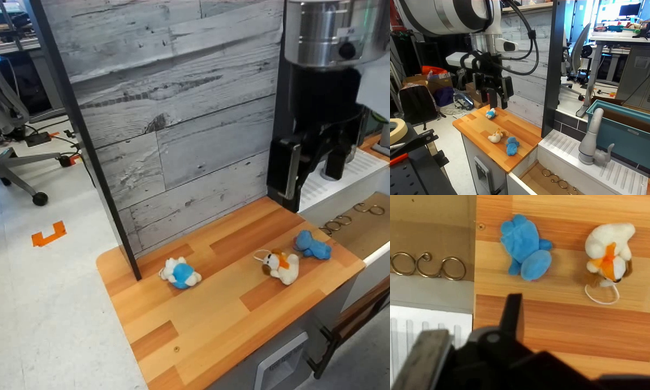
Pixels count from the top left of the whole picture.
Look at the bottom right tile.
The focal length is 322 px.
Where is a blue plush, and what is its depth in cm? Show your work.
Pixel: (524, 247)
Opposite edges: (519, 214), (535, 279)
Apparent size = sqrt((535 - 519)^2 + (279 - 214)^2) = 67 px
Real size ≈ 7.0 cm
Depth = focal length * real size / apparent size = 322 * 7.0 / 67 = 33.6 cm
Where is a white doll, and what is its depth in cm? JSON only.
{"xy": [608, 244], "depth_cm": 33.4}
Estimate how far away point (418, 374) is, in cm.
9.4
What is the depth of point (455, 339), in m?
0.380
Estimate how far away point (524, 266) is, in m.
0.314
